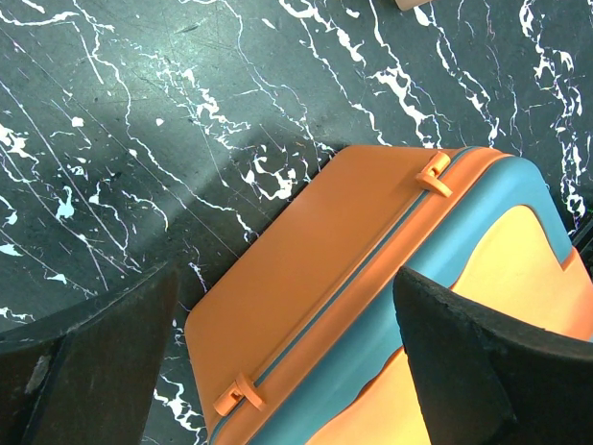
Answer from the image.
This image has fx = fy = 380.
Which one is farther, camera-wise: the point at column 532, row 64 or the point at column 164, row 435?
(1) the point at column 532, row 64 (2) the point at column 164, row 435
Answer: 1
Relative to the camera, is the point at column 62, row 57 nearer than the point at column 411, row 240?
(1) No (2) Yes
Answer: 1
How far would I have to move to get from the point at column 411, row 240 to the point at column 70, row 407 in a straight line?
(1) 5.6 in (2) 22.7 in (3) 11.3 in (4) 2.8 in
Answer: 1
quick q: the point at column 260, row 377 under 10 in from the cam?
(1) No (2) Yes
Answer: 2
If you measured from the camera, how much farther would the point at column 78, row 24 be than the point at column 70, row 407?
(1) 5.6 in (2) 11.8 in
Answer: 1
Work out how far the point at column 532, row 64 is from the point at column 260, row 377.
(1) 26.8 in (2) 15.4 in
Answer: 2
